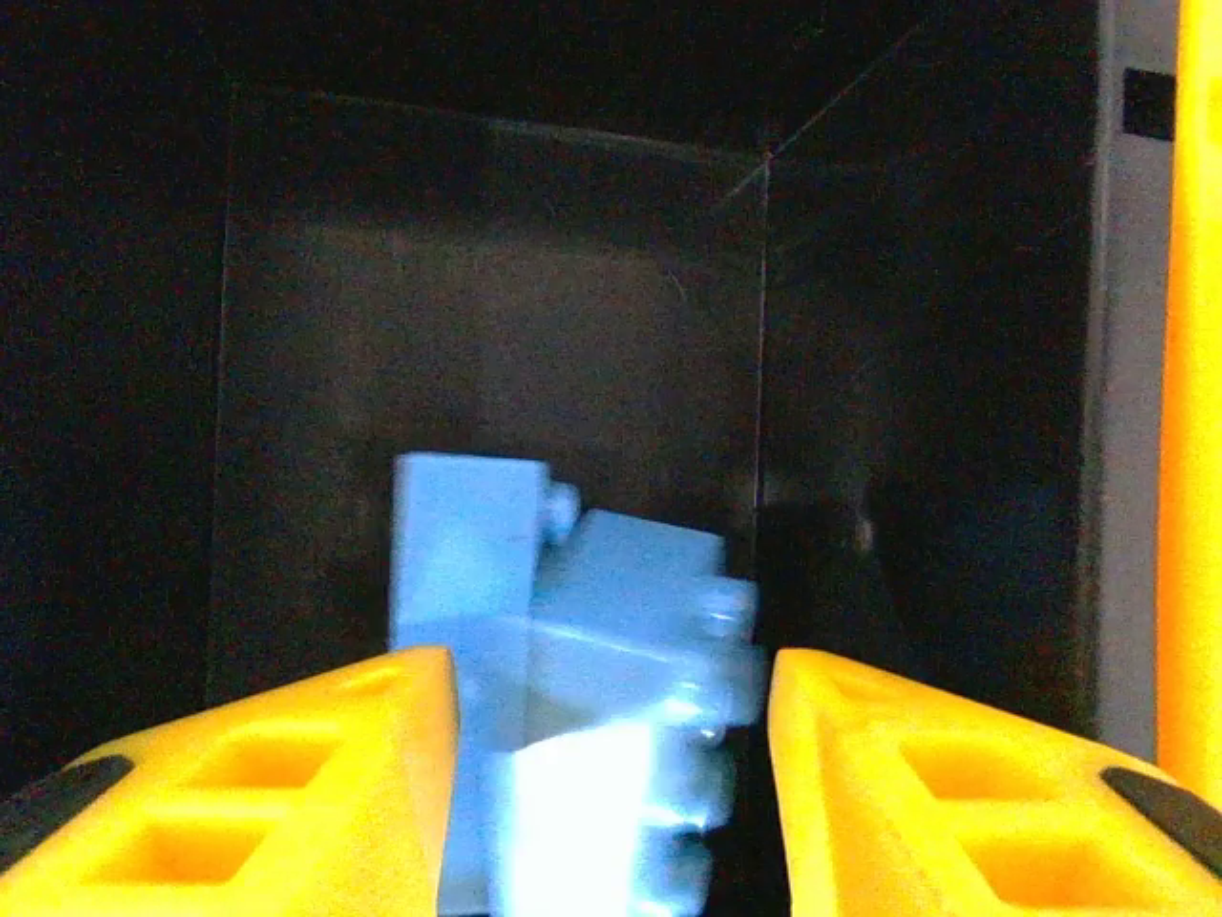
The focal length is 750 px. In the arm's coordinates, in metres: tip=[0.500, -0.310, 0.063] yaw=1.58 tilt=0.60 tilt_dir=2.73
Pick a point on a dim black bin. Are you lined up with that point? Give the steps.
Dim black bin: pixel (382, 287)
Going straight down, the gripper lands at: (606, 678)
Offset right in the image ≈ -0.031 m
Offset up in the image ≈ 0.059 m
Image right, in the arm's axes = (cos(yaw), sin(yaw)) = (cos(1.58), sin(1.58)) = (-0.009, 1.000)
Image up, in the arm's axes = (-sin(yaw), cos(yaw)) = (-1.000, -0.009)
Move = offset right × image right + offset up × image up = -0.031 × (-0.009, 1.000) + 0.059 × (-1.000, -0.009) = (-0.059, -0.032) m
New position = tip + move = (0.500, -0.310) + (-0.059, -0.032) = (0.441, -0.342) m
Distance to move = √((-0.059)² + (-0.032)²) = 0.067 m
Lined up (within 0.02 m)? 0.067 ≥ 0.02, so no
